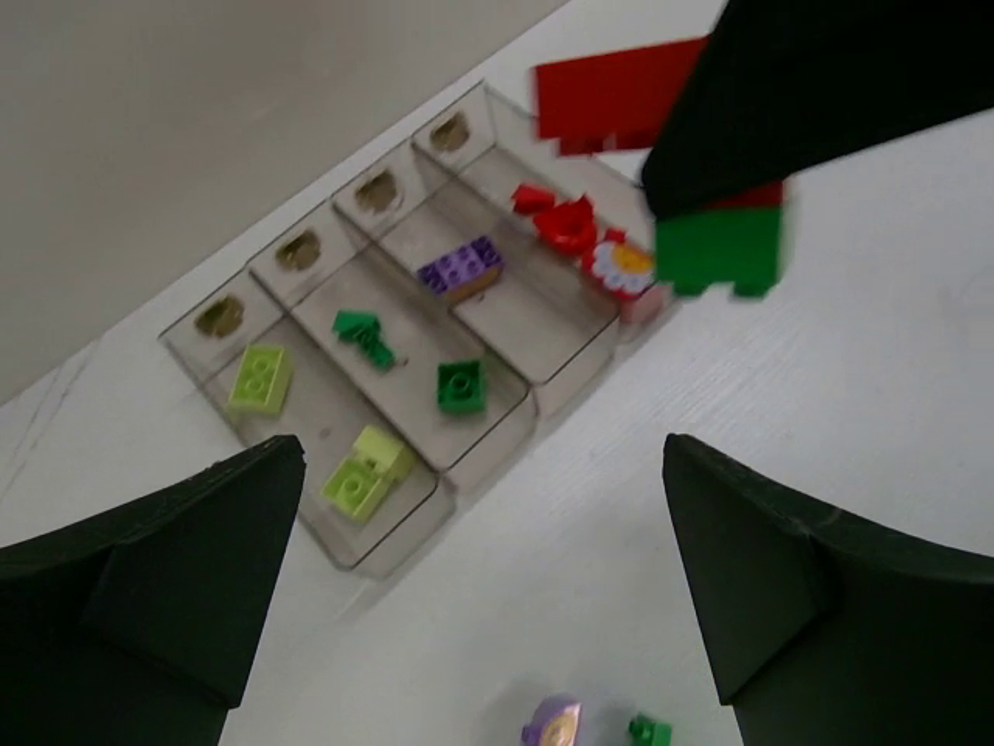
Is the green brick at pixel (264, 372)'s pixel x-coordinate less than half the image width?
yes
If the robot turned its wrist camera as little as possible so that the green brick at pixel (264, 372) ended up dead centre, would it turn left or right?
left
